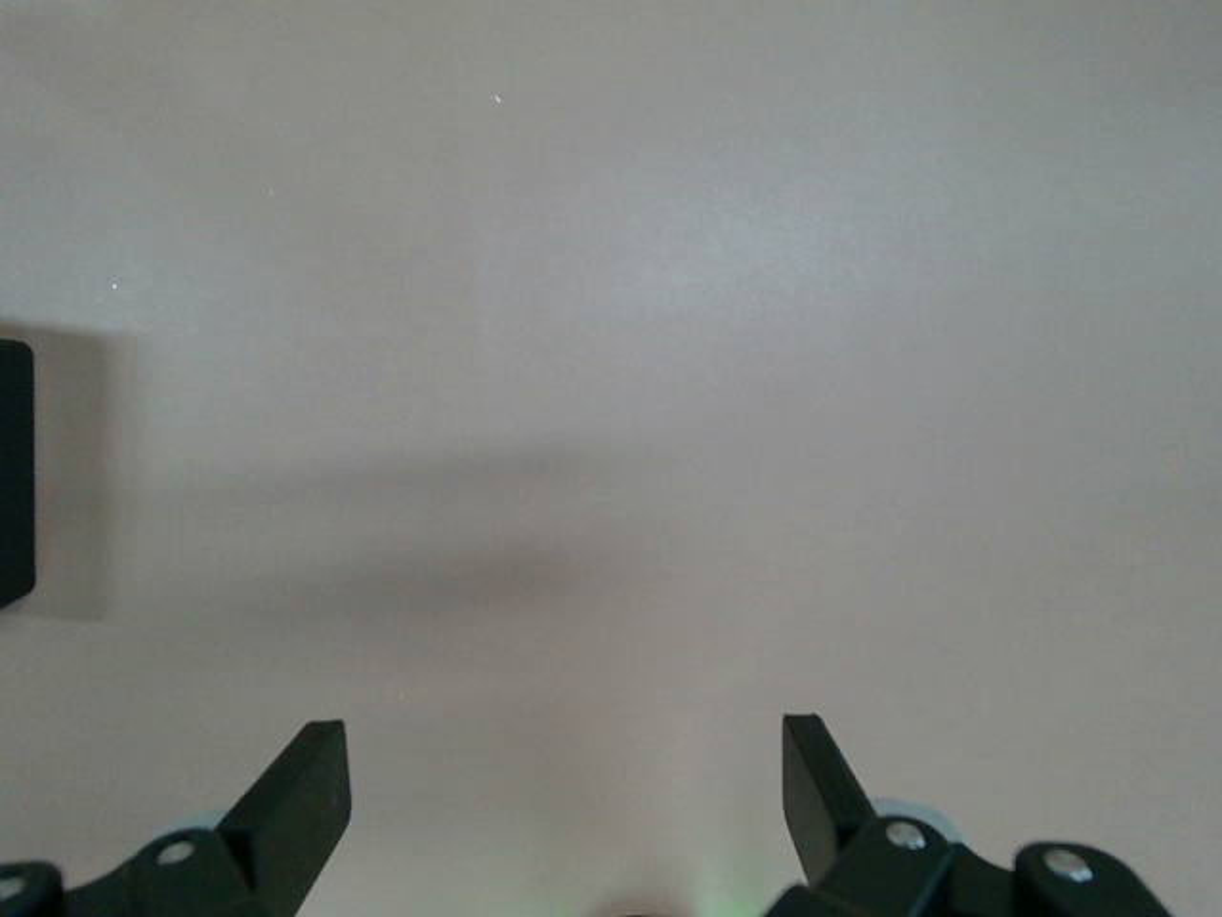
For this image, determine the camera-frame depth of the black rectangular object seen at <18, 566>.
About 62.1 centimetres.
